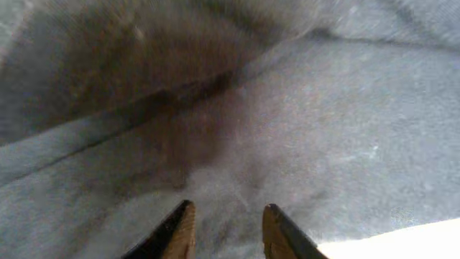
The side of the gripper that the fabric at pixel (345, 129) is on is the right.
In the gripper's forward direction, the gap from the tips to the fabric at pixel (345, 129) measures 2.7 centimeters.
